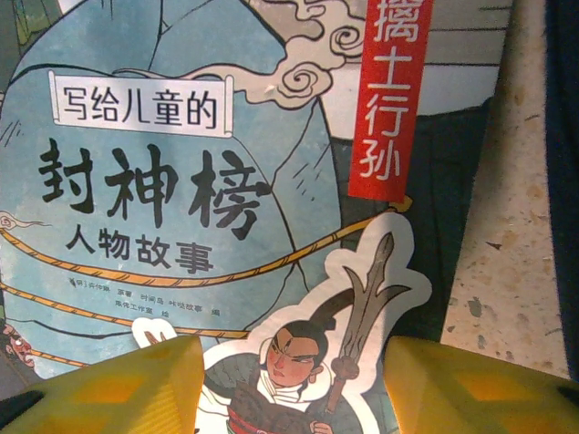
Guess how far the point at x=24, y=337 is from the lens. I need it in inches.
The camera is 5.1 inches from the point at x=24, y=337.
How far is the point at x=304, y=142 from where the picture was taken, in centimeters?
Roughly 8.3 centimeters from the viewpoint.
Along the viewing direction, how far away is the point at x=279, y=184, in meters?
I'd estimate 0.087 meters.
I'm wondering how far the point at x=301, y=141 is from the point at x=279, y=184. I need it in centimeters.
I'd say 1.2 centimeters.
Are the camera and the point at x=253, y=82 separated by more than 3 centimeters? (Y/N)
Y
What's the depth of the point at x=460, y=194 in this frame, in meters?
0.076 meters.
